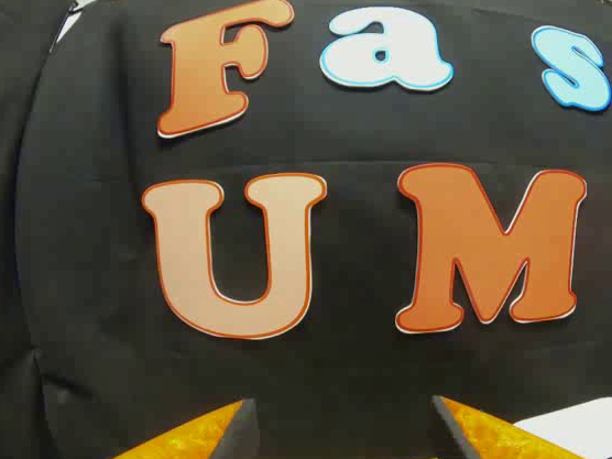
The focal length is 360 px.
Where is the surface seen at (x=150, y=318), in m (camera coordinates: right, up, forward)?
(-0.274, -0.170, 0.552)

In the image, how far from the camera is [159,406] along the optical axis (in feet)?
1.762

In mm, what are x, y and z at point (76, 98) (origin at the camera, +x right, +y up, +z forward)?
(-468, 306, 557)

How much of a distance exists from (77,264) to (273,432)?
0.489 m

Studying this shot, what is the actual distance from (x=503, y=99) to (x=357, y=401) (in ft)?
2.084

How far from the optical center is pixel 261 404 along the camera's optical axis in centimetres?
53.2

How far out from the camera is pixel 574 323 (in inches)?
18.76

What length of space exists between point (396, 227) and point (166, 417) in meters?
0.568

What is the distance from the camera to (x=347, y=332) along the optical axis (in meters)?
0.519

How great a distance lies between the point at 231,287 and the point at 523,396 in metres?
0.570

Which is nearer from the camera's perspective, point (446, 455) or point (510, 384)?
point (446, 455)

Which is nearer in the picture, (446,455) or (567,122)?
(446,455)

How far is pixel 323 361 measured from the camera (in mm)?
522

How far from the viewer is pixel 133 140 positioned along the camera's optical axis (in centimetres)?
56.7

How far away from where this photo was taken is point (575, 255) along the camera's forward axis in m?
0.472

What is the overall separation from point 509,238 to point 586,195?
0.606ft

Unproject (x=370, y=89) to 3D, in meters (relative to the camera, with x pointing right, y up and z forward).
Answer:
(0.099, 0.257, 0.521)

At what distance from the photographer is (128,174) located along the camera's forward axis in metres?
0.568

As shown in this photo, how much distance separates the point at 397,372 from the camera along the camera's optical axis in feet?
1.676

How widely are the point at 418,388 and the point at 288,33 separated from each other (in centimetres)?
73.1

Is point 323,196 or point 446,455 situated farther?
point 323,196
